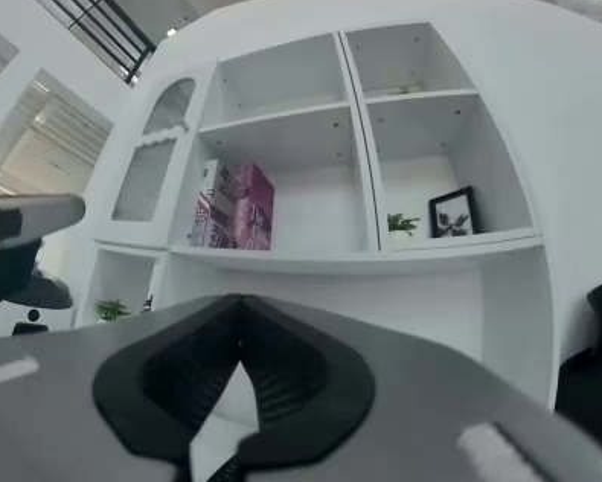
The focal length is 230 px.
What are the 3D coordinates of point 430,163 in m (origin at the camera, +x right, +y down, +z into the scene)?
(0.380, -0.200, 0.621)

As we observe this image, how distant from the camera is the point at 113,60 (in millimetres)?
1316

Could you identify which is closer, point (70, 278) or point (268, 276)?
point (268, 276)

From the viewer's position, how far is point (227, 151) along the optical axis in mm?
601

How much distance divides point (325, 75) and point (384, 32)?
24.2cm

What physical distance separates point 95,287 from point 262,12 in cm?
195.8

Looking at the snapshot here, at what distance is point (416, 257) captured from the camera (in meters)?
0.359

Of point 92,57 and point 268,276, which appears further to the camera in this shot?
point 92,57

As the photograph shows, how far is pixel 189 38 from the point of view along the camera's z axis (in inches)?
54.75

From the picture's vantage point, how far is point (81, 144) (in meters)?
1.508

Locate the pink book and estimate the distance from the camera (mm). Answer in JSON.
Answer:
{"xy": [252, 206], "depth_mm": 546}

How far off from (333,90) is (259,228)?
1.889 feet

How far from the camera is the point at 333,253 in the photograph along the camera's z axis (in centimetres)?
38.9

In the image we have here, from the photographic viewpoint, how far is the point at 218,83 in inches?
23.13

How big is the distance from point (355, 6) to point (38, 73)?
88.09 inches

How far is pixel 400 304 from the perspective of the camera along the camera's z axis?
57.8 cm

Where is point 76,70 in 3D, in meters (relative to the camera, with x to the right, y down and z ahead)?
(-1.660, -1.222, 0.881)

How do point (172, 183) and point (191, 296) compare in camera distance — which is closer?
point (172, 183)
